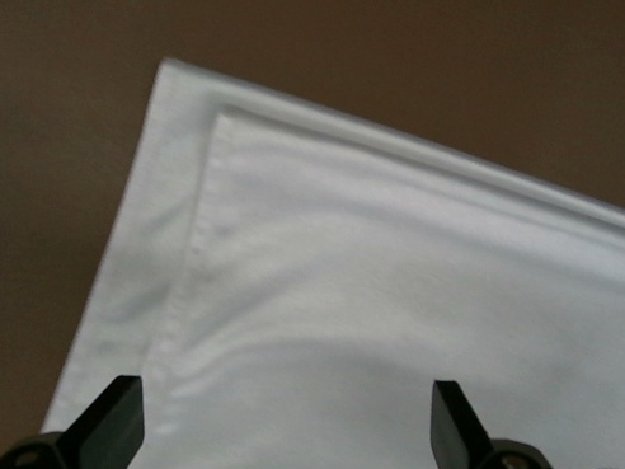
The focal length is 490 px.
Depth estimate for the point at (468,324), please. around 28.8 cm
Where in the image can you see the cloth? (417,287)
